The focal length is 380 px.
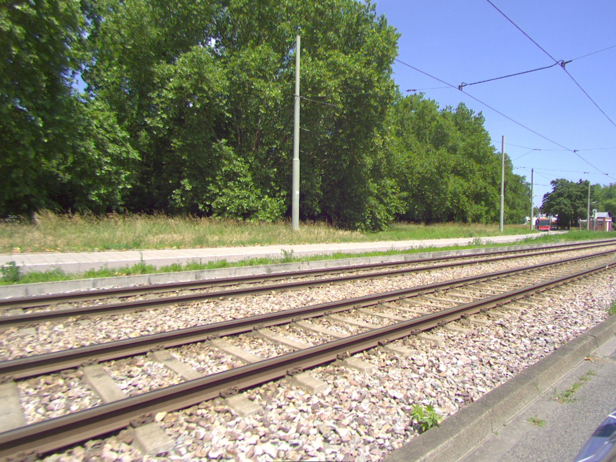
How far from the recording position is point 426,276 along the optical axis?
9374 mm

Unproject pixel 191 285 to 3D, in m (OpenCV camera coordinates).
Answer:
(-2.29, 1.03, 7.57)

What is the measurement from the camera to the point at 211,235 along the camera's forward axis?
15.2 metres

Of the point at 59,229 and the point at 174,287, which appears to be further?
the point at 59,229

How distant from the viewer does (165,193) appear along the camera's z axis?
27.4m

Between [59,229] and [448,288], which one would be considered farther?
[59,229]

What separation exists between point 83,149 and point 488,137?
65204mm

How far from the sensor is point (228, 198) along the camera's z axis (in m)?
24.0

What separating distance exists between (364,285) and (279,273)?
2597 millimetres

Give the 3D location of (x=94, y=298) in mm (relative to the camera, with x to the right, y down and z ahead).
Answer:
(-3570, 1087, 6480)

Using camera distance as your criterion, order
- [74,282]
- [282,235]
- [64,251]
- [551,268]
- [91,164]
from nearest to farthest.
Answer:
1. [74,282]
2. [64,251]
3. [551,268]
4. [282,235]
5. [91,164]

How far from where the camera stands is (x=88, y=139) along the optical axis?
1900 cm

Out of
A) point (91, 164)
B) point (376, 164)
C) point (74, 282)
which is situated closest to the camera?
point (74, 282)

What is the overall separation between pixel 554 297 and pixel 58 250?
12.4 meters

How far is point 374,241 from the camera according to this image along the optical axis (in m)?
19.9

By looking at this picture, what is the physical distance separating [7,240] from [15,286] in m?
5.96

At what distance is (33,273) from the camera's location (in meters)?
6.92

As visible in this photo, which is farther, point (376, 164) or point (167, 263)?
point (376, 164)

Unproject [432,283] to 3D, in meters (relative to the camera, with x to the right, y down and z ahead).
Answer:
(2.54, 1.04, 7.78)

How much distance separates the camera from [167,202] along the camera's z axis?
2847 centimetres

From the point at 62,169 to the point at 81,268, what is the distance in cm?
1881

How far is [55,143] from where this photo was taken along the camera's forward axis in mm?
14970

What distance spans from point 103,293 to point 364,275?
524cm
